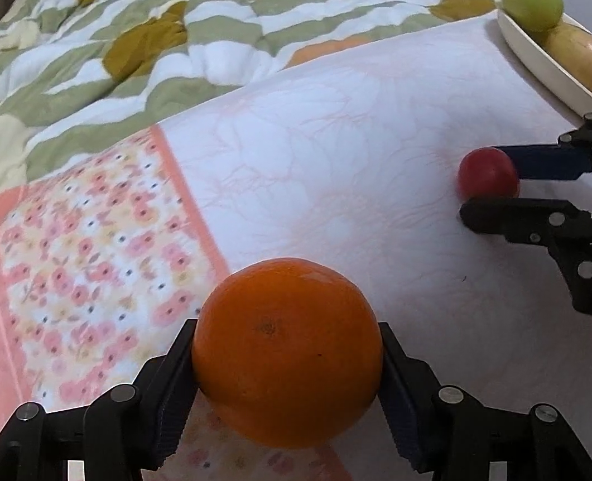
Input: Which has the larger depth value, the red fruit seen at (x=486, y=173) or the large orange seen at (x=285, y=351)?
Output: The red fruit sits farther back.
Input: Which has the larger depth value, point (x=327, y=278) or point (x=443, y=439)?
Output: Point (x=327, y=278) sits farther back.
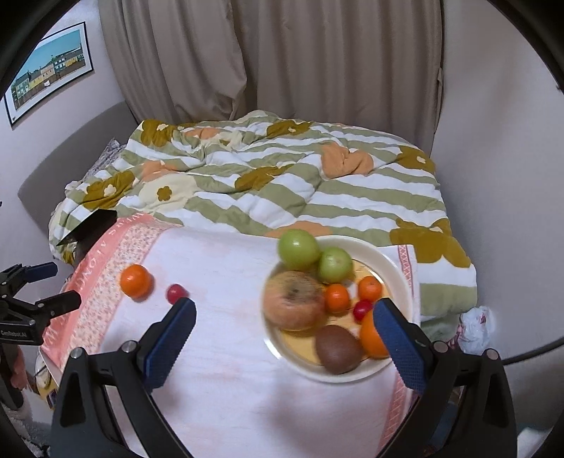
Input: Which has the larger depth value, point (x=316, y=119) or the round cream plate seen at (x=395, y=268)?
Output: Point (x=316, y=119) sits farther back.
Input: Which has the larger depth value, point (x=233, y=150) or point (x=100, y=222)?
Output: Point (x=233, y=150) sits farther back.
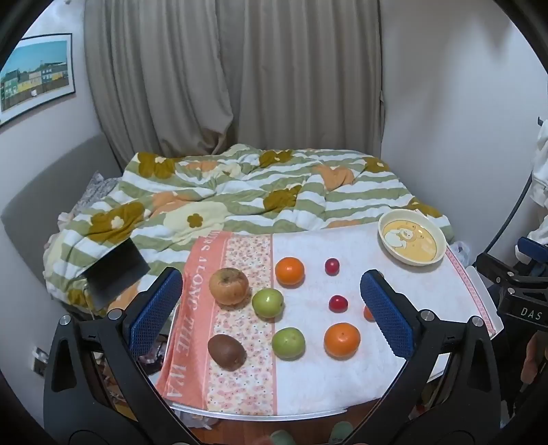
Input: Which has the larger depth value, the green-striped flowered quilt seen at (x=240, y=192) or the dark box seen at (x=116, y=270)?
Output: The green-striped flowered quilt sits farther back.
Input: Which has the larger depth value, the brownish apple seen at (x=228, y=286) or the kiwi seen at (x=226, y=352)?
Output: The brownish apple sits farther back.
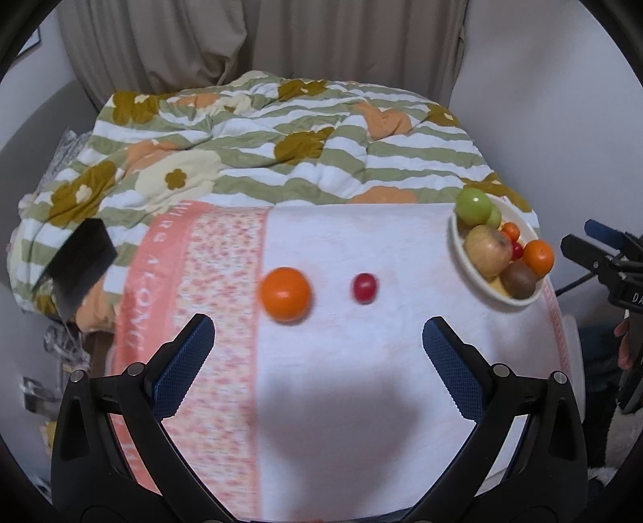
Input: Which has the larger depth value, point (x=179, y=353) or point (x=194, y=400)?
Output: Point (x=194, y=400) sits farther back.
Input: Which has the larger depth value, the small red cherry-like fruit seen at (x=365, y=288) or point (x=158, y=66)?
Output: Point (x=158, y=66) sits farther back.
